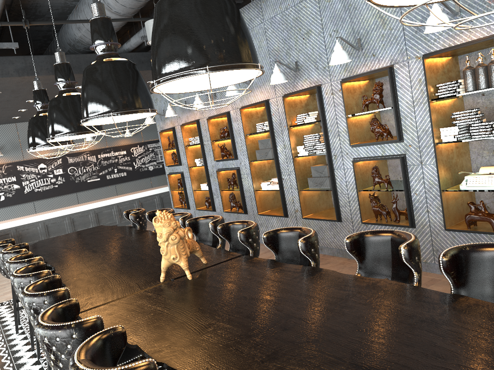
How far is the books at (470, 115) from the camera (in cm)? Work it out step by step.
Endpoints: (451, 118), (479, 113)
True size ≈ 28.2 cm
Size in the image = √((479 − 451)² + (118 − 113)²) = 28 px
Focal length ≈ 430 px
Depth = focal length × true size ÷ size in the image = 430 × 28.2 ÷ 28 = 433.1 cm
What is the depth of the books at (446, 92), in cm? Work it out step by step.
Endpoints: (435, 94), (464, 91)
True size ≈ 29.8 cm
Size in the image = √((464 − 435)² + (94 − 91)²) = 29 px
Depth = focal length × true size ÷ size in the image = 430 × 29.8 ÷ 29 = 441.9 cm
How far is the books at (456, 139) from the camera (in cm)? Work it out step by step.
Endpoints: (441, 139), (470, 138)
True size ≈ 29.0 cm
Size in the image = √((470 − 441)² + (139 − 138)²) = 29 px
Depth = focal length × true size ÷ size in the image = 430 × 29.0 ÷ 29 = 430.0 cm
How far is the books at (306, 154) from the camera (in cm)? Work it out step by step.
Endpoints: (297, 154), (316, 153)
True size ≈ 26.6 cm
Size in the image = √((316 − 297)² + (154 − 153)²) = 19 px
Depth = focal length × true size ÷ size in the image = 430 × 26.6 ÷ 19 = 602.0 cm
